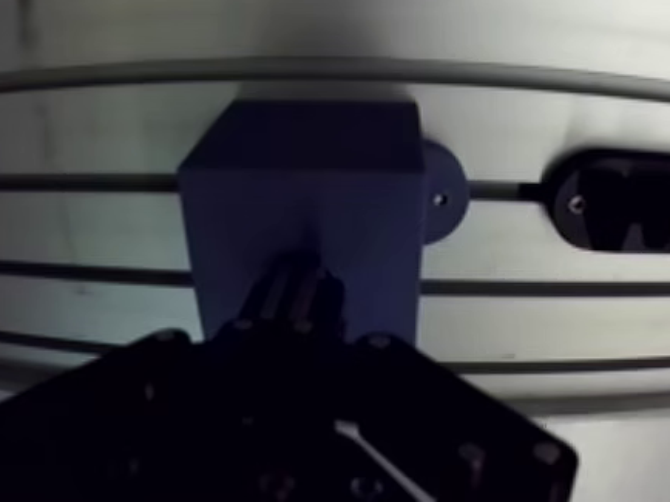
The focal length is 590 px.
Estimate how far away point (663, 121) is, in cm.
23.5
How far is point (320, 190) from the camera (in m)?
0.171
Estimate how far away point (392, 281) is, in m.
0.185
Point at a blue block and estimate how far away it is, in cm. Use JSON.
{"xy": [301, 176], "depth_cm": 16.9}
